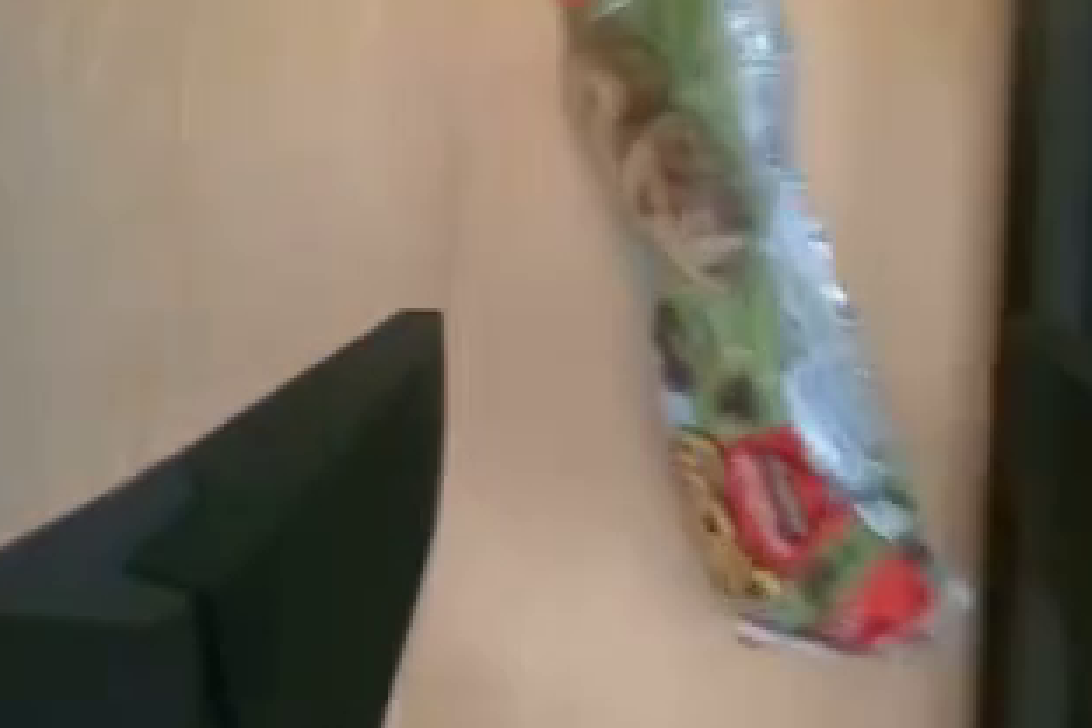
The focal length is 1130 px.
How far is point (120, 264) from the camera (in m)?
0.194
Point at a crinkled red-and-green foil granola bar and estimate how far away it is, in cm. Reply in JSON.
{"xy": [733, 365], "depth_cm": 17.8}
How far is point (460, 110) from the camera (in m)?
0.200
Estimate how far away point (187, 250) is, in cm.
19.5
